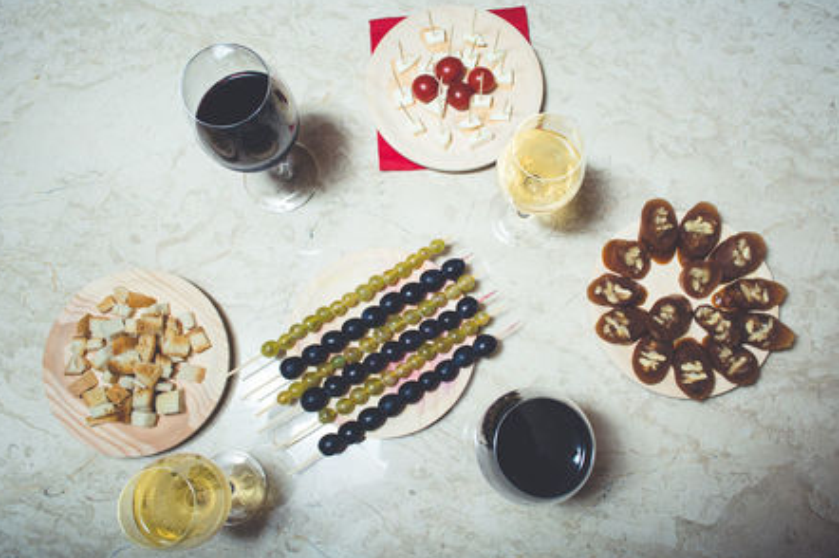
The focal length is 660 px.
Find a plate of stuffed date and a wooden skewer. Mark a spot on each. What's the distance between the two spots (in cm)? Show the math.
Plate of stuffed date: at (688, 302), depth ≈ 56.4 cm
Wooden skewer: at (321, 456), depth ≈ 56.5 cm
Difference in the image plane ≈ 34.2 cm
Depth difference = 56.5 - 56.4 = 0.1 cm
Distance = √(difference in the image plane² + depth difference²) = √(34.2² + 0.1²) = 34.2 cm
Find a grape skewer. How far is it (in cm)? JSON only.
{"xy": [376, 334], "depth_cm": 56.5}
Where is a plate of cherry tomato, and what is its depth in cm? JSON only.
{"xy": [452, 86], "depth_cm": 59.9}
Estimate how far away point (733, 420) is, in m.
0.579
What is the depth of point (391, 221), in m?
0.608
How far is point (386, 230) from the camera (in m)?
0.607
